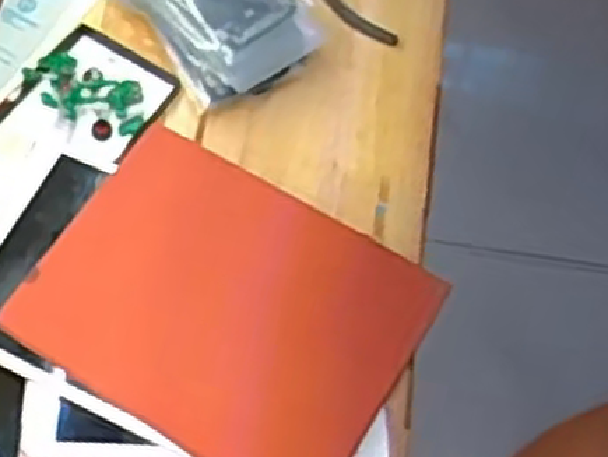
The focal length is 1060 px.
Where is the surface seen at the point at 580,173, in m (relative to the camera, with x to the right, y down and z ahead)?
(0.578, -0.119, 2.334)

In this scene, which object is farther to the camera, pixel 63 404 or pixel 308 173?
pixel 308 173

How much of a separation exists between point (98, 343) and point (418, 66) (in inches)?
13.38

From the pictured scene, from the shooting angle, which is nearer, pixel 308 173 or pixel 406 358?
pixel 406 358

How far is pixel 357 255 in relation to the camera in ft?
2.451

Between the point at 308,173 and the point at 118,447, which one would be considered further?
the point at 308,173

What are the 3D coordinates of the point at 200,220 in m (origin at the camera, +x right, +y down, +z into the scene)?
(-0.073, -0.006, 0.750)

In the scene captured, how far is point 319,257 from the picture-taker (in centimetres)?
75.2

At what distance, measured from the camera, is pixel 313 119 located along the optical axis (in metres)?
0.830

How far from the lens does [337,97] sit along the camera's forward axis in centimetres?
84.3

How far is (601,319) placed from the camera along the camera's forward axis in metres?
1.425

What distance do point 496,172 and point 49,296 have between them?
173.8 centimetres

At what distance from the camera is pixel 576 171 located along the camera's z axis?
7.623 ft

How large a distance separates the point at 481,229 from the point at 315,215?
1770mm

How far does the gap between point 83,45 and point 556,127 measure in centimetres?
156.3

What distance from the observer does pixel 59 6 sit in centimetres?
85.2

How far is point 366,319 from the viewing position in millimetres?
739

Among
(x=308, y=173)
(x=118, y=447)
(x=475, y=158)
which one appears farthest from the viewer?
(x=475, y=158)

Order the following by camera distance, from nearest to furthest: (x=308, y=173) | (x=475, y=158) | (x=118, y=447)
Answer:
1. (x=118, y=447)
2. (x=308, y=173)
3. (x=475, y=158)

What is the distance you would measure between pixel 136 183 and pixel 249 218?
84mm

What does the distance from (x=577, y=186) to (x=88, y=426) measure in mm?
1823

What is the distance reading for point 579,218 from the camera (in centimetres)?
241.2

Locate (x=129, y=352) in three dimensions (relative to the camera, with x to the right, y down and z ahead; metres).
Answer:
(-0.121, 0.086, 0.729)
